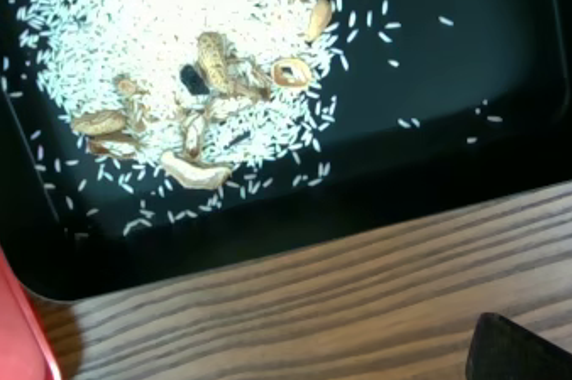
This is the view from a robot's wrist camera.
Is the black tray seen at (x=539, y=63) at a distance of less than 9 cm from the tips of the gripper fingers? no
